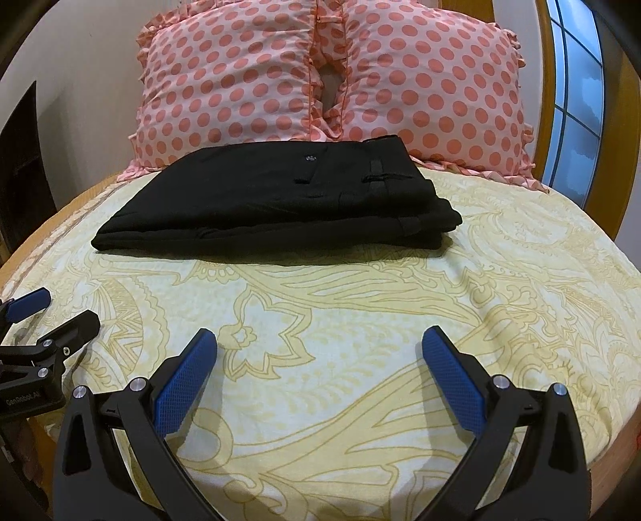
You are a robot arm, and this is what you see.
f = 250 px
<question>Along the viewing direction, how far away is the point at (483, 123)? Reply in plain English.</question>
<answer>The depth is 31.6 cm.</answer>
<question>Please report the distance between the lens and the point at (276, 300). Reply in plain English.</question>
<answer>Close to 13.5 cm.</answer>
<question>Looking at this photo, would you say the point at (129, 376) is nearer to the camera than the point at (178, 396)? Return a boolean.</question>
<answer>False</answer>
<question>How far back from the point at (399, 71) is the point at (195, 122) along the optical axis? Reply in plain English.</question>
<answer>It's 7.1 cm farther away.</answer>
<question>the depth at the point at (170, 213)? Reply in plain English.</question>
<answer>Estimated at 16.5 cm.</answer>
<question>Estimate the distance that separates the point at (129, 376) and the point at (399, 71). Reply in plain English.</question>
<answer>About 49.9 cm apart.</answer>
